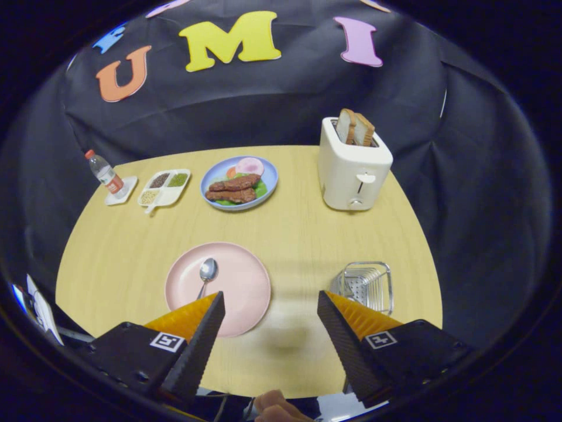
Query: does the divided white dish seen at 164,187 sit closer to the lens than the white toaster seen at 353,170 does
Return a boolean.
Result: false
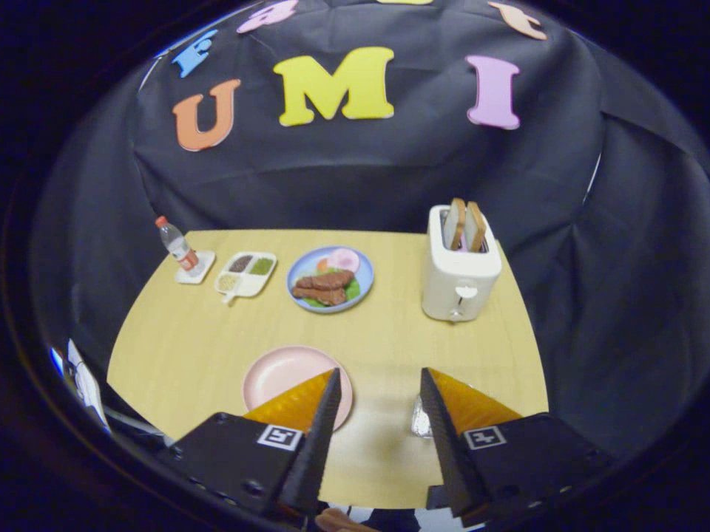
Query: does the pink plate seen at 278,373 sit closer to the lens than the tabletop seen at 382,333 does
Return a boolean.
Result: true
